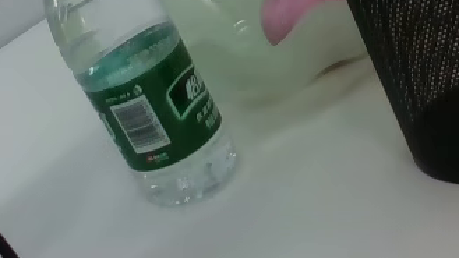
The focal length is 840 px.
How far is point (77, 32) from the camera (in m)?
0.423
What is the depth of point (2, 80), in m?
0.825
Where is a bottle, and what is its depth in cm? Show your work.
Position in the image: (122, 48)
Edge pixels: (73, 73), (169, 18)
Span in pixels = √((169 − 73)² + (73 − 18)²) = 111 px
Physical span ≈ 5.7 cm
Depth = focal length × physical span ÷ span in pixels = 840 × 5.7 ÷ 111 = 43.1 cm
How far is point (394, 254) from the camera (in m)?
0.354
